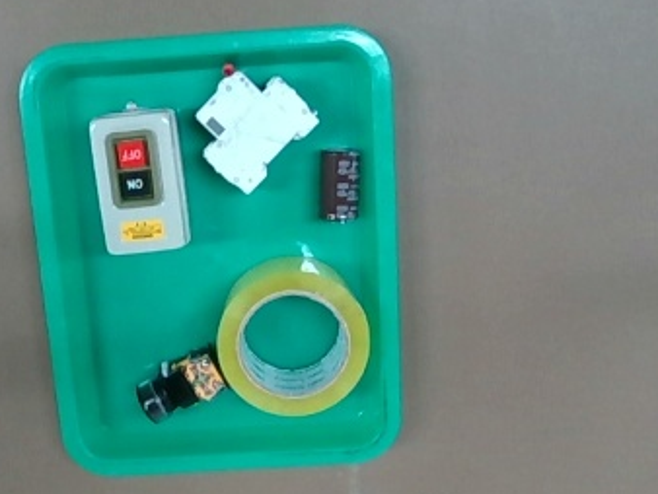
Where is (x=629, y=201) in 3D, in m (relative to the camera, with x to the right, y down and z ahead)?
(0.225, -0.035, 0.597)

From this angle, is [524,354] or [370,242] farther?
[524,354]

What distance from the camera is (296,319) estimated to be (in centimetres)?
59.3

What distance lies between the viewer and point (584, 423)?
638 mm

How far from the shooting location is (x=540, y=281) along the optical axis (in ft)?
1.984

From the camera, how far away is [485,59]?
0.560m

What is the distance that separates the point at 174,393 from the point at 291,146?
0.209 meters

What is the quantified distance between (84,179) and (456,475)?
1.258ft

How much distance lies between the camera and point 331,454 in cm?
60.0

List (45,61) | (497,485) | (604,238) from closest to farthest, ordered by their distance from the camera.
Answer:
(45,61) → (604,238) → (497,485)

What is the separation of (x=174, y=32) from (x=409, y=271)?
25.2 centimetres

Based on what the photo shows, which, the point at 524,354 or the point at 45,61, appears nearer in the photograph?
the point at 45,61

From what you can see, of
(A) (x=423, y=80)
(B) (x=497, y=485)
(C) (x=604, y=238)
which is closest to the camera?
(A) (x=423, y=80)

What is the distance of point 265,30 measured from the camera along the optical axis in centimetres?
53.8

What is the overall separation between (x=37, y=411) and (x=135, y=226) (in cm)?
19.2

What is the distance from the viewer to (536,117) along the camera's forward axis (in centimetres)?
57.4

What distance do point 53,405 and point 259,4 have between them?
352 mm

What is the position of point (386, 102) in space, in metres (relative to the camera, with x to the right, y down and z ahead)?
(0.040, -0.103, 0.542)

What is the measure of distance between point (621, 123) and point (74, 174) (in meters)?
0.408

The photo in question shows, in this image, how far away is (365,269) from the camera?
589mm

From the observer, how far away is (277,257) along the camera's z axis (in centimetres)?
58.1

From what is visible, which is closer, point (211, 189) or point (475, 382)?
point (211, 189)

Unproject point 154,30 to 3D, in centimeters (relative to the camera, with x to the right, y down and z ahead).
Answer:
(-12.6, -15.7, 53.0)
